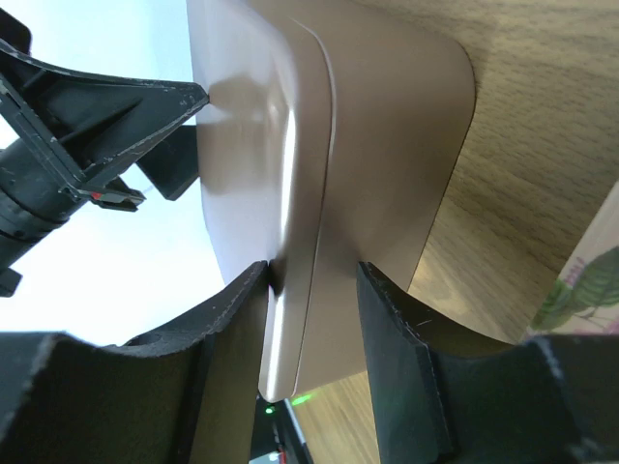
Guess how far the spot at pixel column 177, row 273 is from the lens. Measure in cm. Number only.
65.6
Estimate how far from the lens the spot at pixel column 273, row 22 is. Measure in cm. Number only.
11.3
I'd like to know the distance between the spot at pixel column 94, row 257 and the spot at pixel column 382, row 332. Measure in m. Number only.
0.593
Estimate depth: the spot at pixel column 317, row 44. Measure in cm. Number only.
10.6
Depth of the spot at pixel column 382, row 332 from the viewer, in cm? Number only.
10.1
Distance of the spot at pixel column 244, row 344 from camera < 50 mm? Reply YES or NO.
NO
